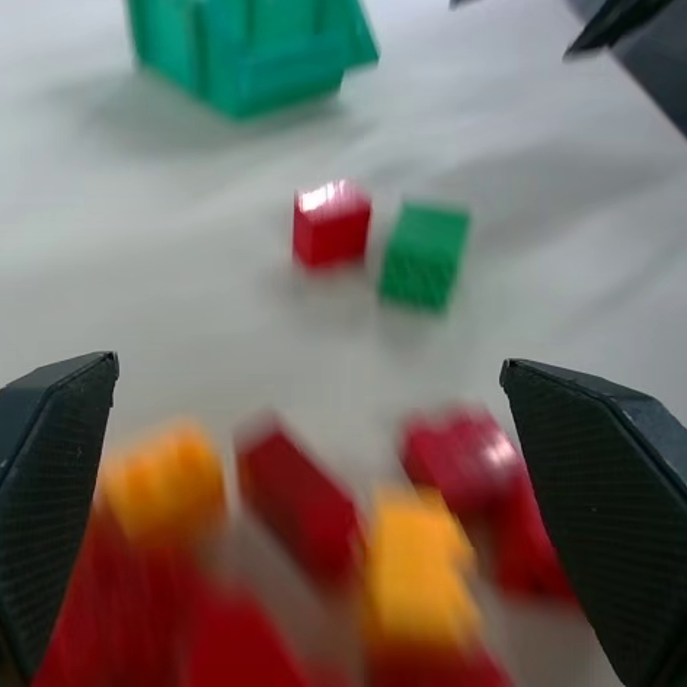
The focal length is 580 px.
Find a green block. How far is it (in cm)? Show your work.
Location: (427, 242)
Opposite edges: (387, 245), (459, 263)
Span in the image = √((459 − 387)² + (263 − 245)²) = 74 px
Actual span ≈ 3.0 cm
Depth = focal length × actual span ÷ span in the image = 580 × 3.0 ÷ 74 = 23.5 cm
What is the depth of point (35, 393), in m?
0.07
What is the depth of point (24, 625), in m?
0.06
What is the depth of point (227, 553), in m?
0.17
